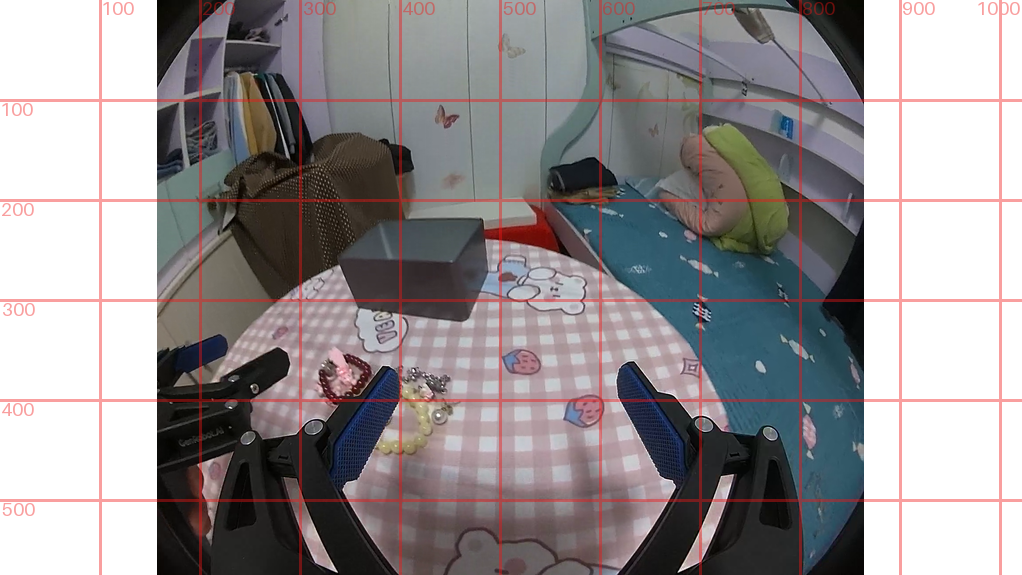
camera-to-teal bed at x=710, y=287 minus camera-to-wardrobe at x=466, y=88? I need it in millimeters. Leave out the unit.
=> -354
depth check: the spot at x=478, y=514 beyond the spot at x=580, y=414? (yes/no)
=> No.
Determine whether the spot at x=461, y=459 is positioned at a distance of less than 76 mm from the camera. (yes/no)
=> No.
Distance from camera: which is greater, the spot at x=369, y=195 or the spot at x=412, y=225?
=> spot at x=369, y=195
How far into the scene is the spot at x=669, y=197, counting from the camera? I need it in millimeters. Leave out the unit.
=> 1171
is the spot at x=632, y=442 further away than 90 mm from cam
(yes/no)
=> Yes.
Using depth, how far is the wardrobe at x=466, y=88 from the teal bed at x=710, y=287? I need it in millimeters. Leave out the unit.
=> 1397
